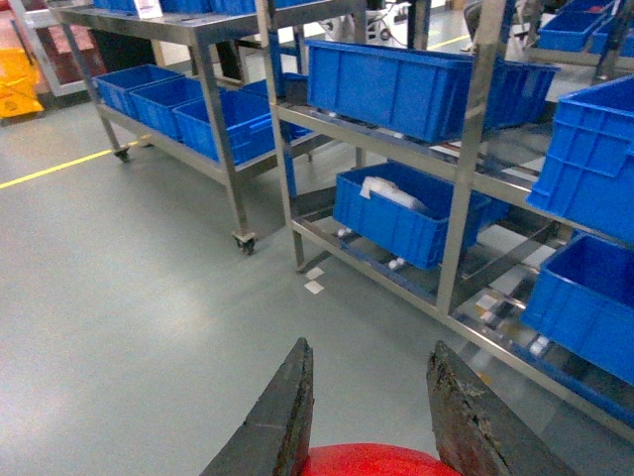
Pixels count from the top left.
**Which one is closer to the lens, the spot at [568, 283] or the spot at [329, 107], in this image? Reply in plain English.**
The nearer one is the spot at [568, 283].

**From where the camera is, is the spot at [446, 311] the more distant one compared to the spot at [597, 309]?**
Yes.

**The spot at [534, 237] — depth? Reply in plain English.**
It's 134.3 cm away.

**What's the distance from my viewpoint to the spot at [556, 373]? Reply in plain English.**
88.6 cm, roughly.

